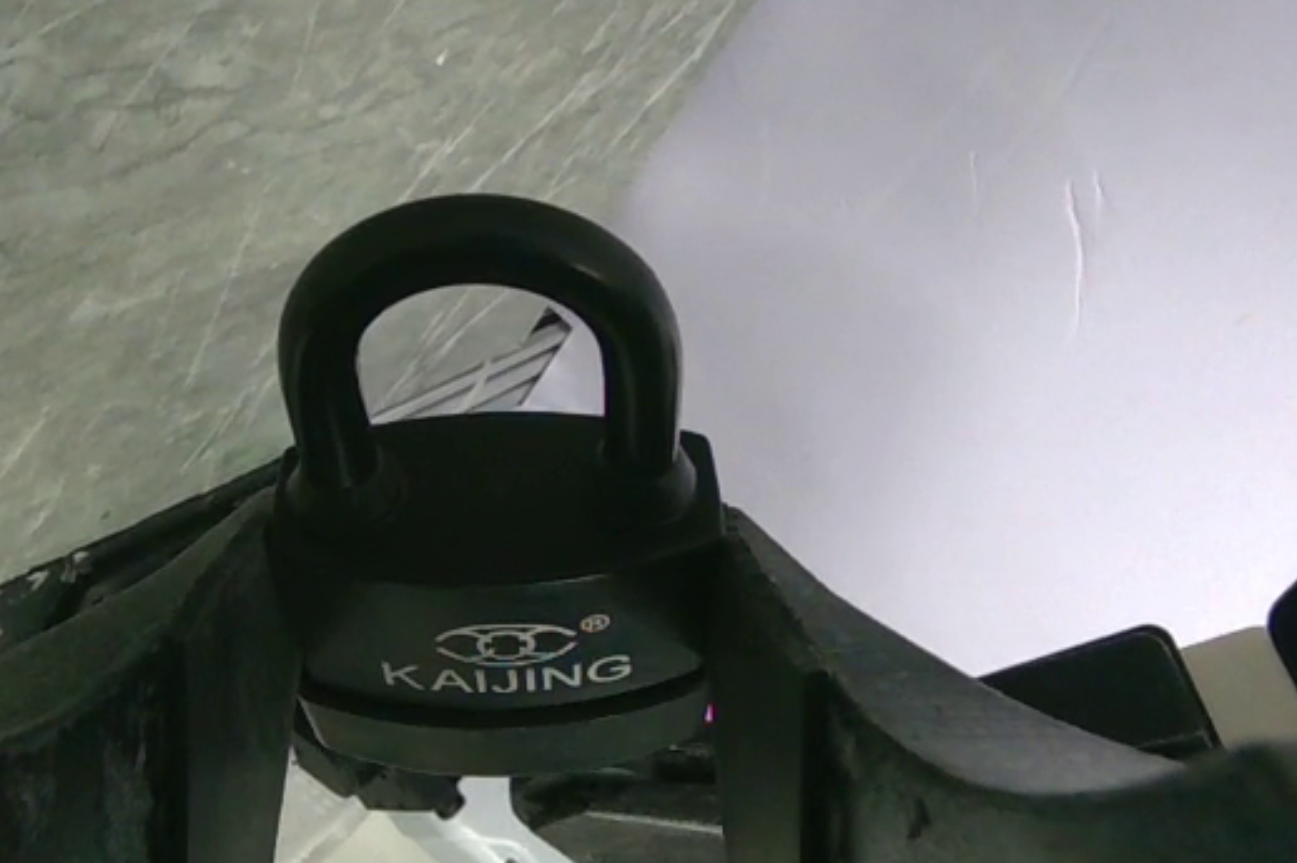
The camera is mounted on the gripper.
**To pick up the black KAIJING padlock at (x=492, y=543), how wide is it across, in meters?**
0.051 meters.

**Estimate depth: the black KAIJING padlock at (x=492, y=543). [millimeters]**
119 millimeters.

